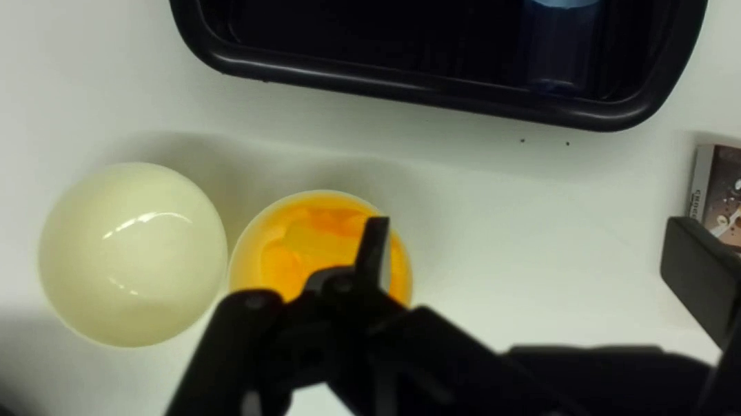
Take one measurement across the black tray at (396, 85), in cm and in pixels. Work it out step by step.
True span ≈ 24.4 cm
Opposite edges: (177, 25), (700, 25)
Span in pixels = 700 − 177 = 523 px
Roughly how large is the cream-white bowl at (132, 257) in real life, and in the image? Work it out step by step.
True span ≈ 8.1 cm
Opposite edges: (81, 179), (182, 331)
Span in pixels = √((182 − 81)² + (331 − 179)²) = 182 px
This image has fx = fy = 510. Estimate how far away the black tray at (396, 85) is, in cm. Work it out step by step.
Distance = focal length × true span / span in pixels = 510 × 24.4 / 523 = 23.8 cm
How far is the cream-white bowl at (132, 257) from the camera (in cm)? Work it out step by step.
Distance = focal length × true span / span in pixels = 510 × 8.1 / 182 = 22.7 cm
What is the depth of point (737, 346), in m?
0.09
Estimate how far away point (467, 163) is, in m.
0.27
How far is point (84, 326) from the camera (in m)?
0.22
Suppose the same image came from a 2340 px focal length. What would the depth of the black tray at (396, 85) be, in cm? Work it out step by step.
Distance = focal length × true span / span in pixels = 2340 × 24.4 / 523 = 109.2 cm
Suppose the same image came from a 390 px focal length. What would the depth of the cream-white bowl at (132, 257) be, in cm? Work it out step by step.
Distance = focal length × true span / span in pixels = 390 × 8.1 / 182 = 17.4 cm
